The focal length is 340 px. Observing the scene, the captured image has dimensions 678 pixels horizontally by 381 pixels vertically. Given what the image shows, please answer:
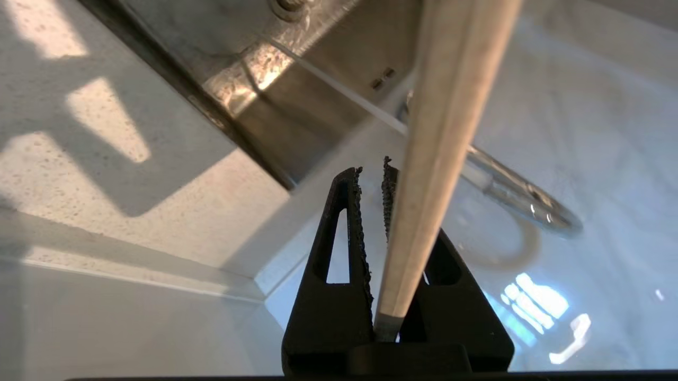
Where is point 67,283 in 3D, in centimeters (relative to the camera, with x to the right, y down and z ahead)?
(-22.6, 7.7, 28.1)

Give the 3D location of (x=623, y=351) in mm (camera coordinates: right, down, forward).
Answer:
(375, 212, 441)

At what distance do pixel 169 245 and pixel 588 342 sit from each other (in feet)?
1.854

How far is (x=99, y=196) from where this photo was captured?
31.1 centimetres

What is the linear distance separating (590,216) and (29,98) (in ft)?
2.153

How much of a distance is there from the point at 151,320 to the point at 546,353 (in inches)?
19.66

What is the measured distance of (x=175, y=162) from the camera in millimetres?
347

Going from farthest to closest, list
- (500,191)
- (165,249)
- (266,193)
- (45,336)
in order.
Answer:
(266,193) → (165,249) → (500,191) → (45,336)

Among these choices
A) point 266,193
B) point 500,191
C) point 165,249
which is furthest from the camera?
point 266,193

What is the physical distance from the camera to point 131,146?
0.998ft

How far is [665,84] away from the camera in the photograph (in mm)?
534

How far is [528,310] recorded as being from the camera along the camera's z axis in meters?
0.486

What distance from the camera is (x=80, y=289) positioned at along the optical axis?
0.288 metres

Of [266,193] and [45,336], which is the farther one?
[266,193]

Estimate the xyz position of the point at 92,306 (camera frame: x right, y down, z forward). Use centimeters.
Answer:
(-21.0, 9.9, 28.8)

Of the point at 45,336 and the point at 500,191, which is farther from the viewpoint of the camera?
the point at 500,191

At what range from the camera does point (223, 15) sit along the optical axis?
50.2 cm

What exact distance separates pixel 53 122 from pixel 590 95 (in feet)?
2.332

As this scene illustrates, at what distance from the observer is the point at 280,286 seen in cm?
59.7

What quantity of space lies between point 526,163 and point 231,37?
514 mm

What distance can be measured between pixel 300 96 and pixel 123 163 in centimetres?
37.2

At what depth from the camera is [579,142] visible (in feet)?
1.771
